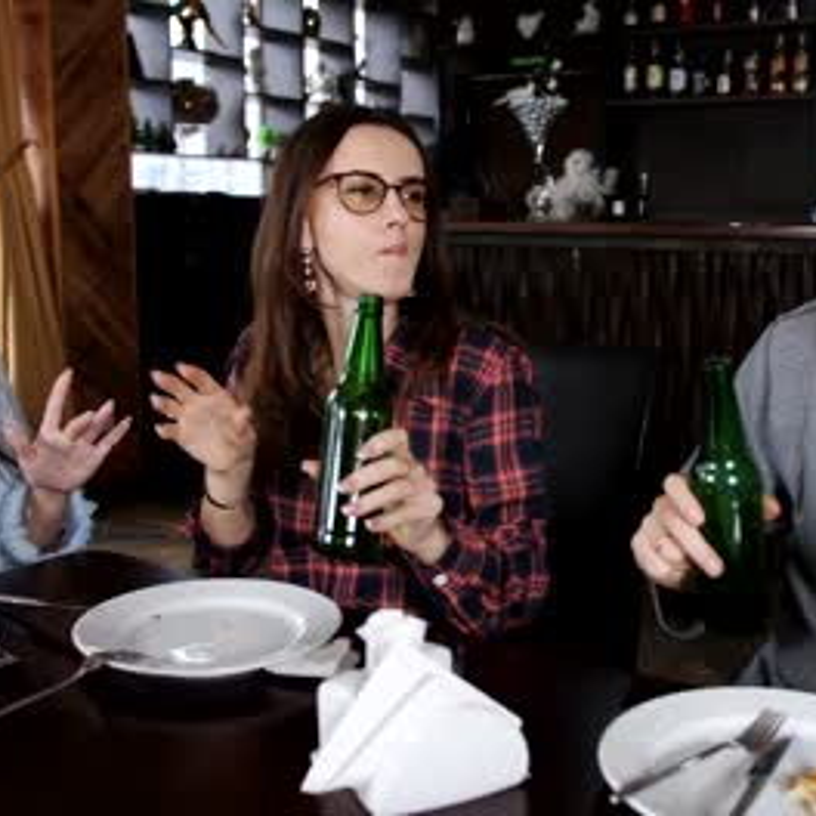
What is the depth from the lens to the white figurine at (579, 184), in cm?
450.8
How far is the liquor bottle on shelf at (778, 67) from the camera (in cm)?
614.5
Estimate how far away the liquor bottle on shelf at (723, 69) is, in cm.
634.8
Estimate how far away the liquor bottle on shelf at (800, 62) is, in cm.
608.2
